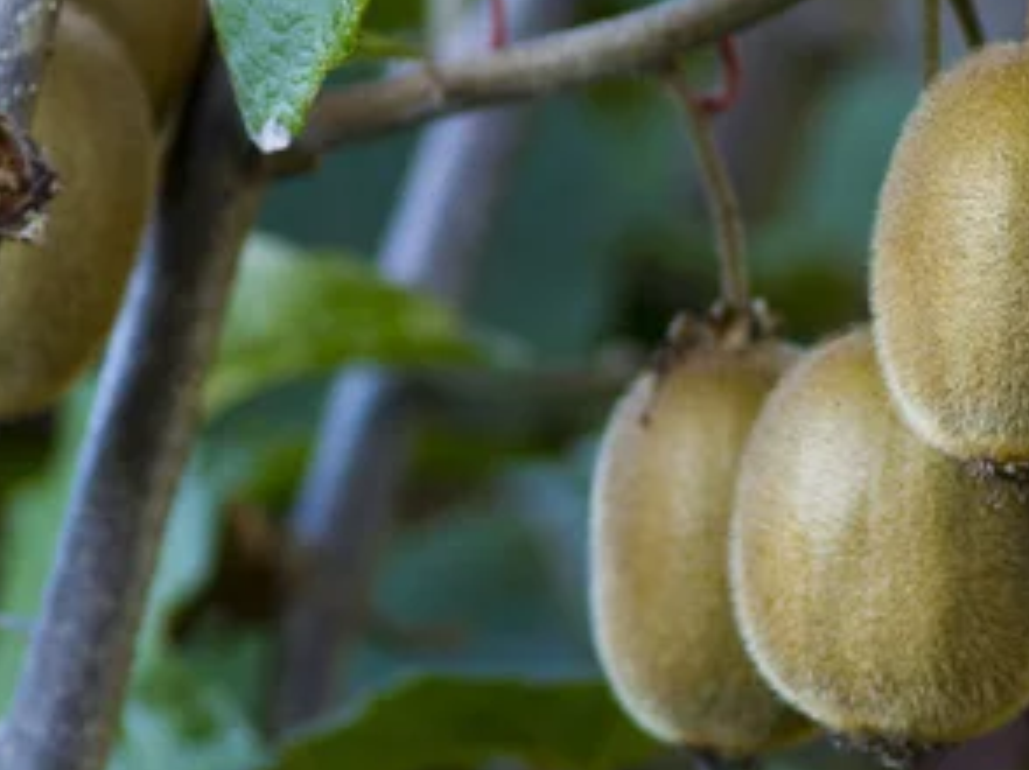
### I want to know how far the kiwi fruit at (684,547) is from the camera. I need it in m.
0.681 metres

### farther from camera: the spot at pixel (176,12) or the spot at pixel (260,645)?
the spot at pixel (260,645)

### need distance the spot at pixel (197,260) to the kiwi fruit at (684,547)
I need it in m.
0.085 metres

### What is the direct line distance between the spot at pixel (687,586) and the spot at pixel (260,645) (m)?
0.319 metres

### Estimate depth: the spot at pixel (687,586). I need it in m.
0.683 metres

